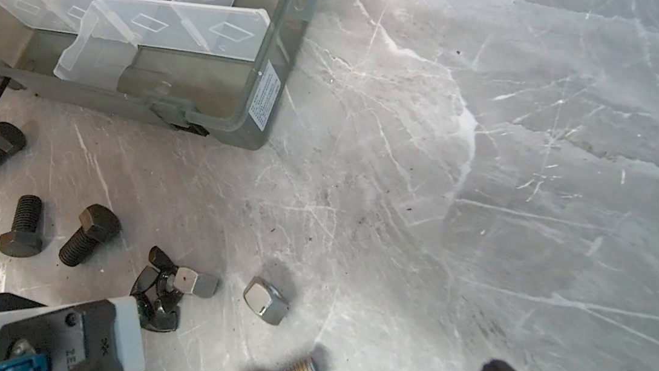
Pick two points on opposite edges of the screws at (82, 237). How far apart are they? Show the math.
True size ~ 4.4 cm
Edges: (59, 256), (112, 213)
Apparent size = sqrt((112 - 59)**2 + (256 - 213)**2) = 68 px
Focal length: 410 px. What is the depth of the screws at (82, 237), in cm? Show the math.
Depth = focal length * true size / apparent size = 410 * 4.4 / 68 = 26.5 cm
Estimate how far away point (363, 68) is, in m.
0.274
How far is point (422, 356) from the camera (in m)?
0.203
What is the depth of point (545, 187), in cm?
21.3
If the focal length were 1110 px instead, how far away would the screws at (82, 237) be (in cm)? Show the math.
Depth = focal length * true size / apparent size = 1110 * 4.4 / 68 = 71.8 cm
